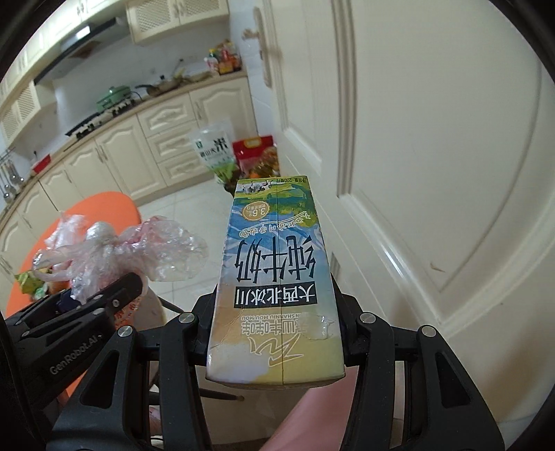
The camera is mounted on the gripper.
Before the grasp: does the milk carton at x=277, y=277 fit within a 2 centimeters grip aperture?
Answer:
no
